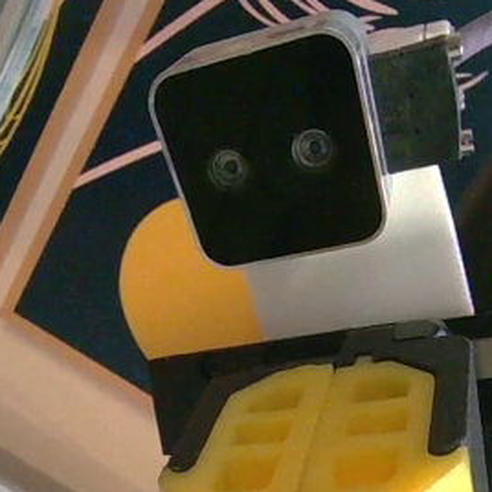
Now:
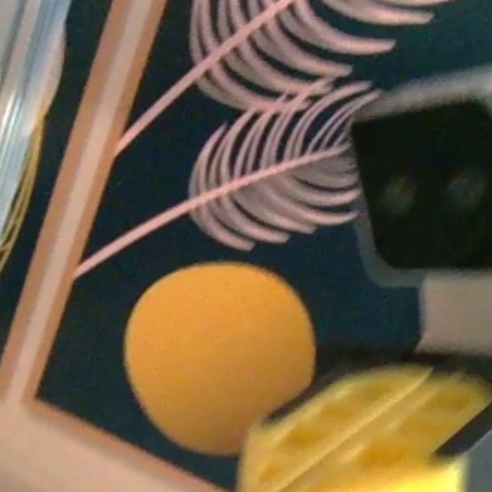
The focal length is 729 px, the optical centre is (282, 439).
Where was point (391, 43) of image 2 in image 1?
out of view
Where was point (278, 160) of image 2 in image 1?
hidden
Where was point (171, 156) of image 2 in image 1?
hidden
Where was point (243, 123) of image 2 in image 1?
hidden
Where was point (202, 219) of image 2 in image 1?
hidden
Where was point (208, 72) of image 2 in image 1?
out of view
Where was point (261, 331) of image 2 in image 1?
hidden
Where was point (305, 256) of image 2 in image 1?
hidden
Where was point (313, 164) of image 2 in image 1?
hidden
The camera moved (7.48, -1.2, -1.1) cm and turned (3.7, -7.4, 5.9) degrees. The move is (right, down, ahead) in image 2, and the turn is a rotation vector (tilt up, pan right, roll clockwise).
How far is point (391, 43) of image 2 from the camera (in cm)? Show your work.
In image 1: out of view, so can't triangulate
Estimated depth ≈ 56.5 cm
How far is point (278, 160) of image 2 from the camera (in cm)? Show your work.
In image 1: hidden, so can't triangulate
Estimated depth ≈ 60.6 cm
